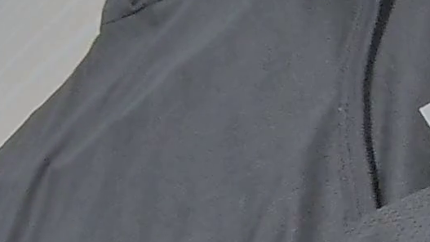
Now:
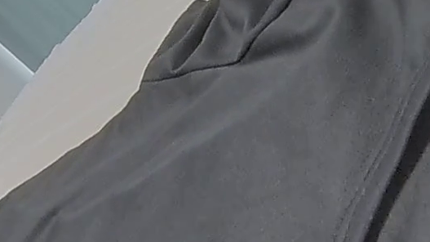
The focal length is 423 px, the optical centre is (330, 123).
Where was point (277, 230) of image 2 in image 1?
[290, 94]
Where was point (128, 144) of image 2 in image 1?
[107, 81]
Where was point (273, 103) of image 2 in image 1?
[253, 7]
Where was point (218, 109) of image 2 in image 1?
[196, 26]
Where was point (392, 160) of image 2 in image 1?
[371, 21]
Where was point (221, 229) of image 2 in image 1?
[240, 109]
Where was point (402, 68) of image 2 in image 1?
out of view
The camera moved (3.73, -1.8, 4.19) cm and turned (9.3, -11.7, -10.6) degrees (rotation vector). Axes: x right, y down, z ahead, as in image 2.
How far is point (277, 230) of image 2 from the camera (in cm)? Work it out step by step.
In image 1: (290, 94)
Lens distortion: small
Without the rotation = (290, 94) rotated by (-9.3, 11.7, 10.6) degrees = (376, 164)
Disparity in x = 376 - 277 = 99 px
Pixels from centre = 376 - 330 = 46 px
Depth = (focal length × move right - pixels from centre × move ahead) / disparity = (423 × 3.73 - 46 × 4.19) / 99 = (1577.79 - 192.74) / 99 = 1385.05 / 99 = 14.0 cm
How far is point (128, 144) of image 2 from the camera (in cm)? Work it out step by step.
In image 1: (107, 81)
Lens distortion: too large to triangulate
Depth by eye ≈ 25.1 cm
